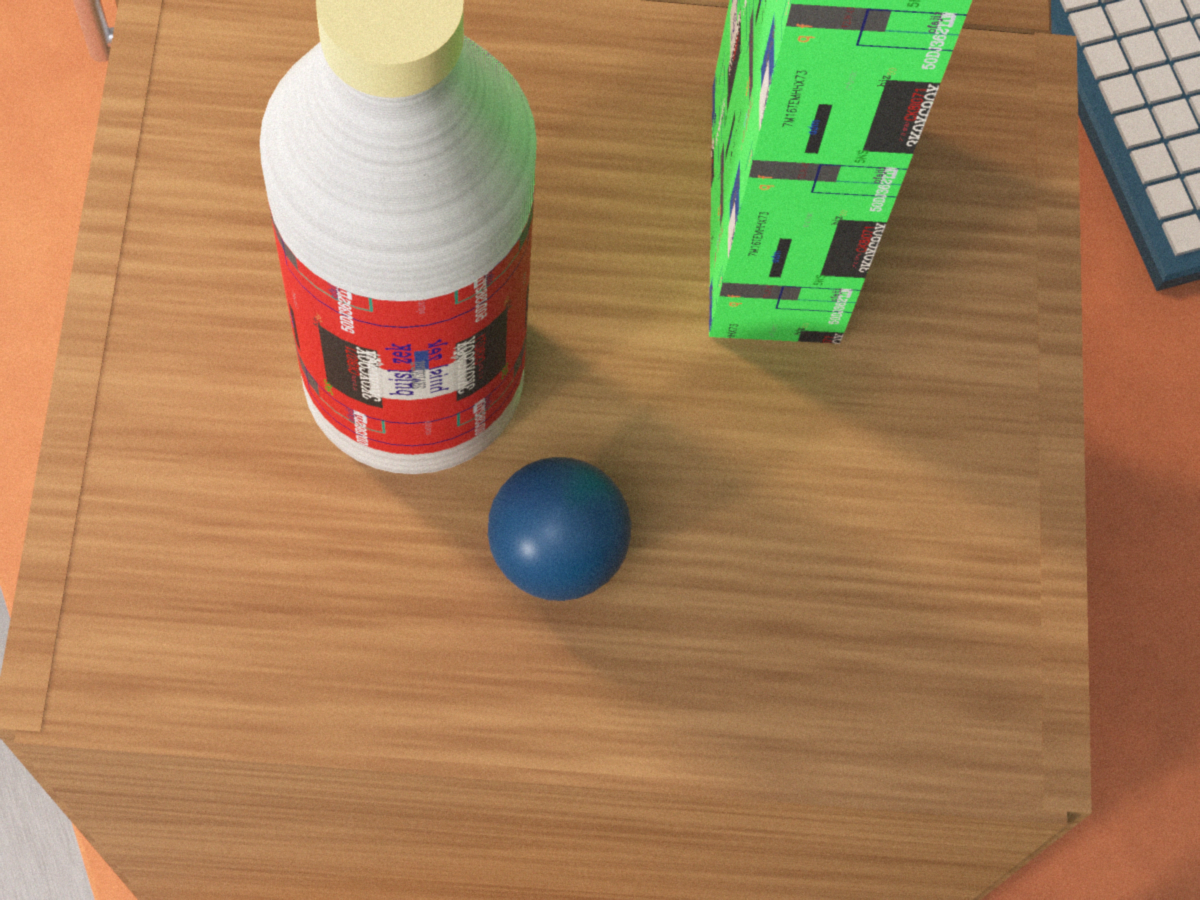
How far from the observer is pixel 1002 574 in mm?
598

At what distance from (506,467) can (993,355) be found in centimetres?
14.6

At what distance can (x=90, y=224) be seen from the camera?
0.622 meters

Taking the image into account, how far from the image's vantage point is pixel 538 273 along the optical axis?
625 mm

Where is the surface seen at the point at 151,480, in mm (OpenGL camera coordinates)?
(-125, -8, -595)

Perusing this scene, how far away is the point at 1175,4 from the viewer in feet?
3.309

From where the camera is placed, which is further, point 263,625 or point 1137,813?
point 1137,813

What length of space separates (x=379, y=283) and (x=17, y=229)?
1.682 ft

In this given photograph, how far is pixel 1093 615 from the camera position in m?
0.913

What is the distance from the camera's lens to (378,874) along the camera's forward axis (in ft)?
2.329

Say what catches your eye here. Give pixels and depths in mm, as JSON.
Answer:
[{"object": "ball", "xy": [559, 528], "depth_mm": 556}]

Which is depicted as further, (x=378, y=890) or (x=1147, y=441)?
(x=1147, y=441)

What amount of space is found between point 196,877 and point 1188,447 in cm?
47.3

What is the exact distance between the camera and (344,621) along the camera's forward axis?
0.583m

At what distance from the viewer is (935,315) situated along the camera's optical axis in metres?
0.627

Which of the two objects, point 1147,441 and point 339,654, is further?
point 1147,441

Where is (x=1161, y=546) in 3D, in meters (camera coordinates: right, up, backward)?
(0.243, -0.042, -0.926)

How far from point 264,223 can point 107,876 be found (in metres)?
0.339
